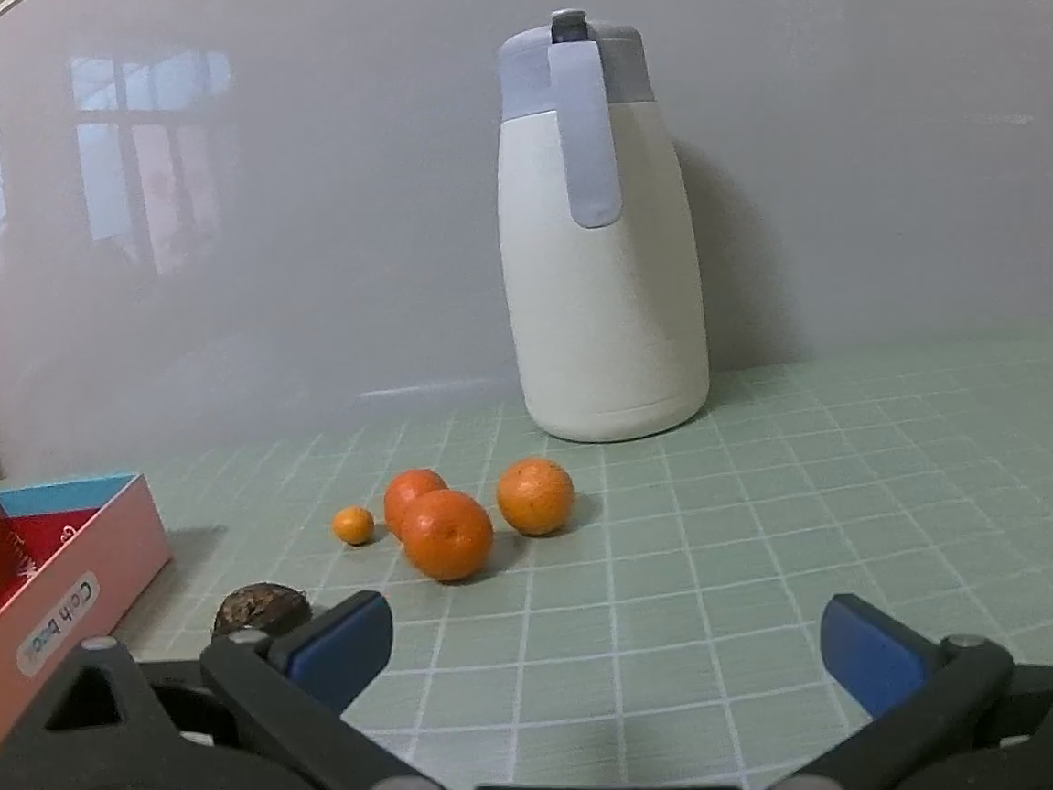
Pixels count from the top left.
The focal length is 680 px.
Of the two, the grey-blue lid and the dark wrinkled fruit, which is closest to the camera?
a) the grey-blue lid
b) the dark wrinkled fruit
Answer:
b
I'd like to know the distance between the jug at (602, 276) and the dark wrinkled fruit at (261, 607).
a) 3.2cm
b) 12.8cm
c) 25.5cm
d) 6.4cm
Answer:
c
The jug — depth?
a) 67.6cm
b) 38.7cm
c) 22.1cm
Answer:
b
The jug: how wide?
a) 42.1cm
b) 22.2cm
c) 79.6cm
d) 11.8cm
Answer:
d
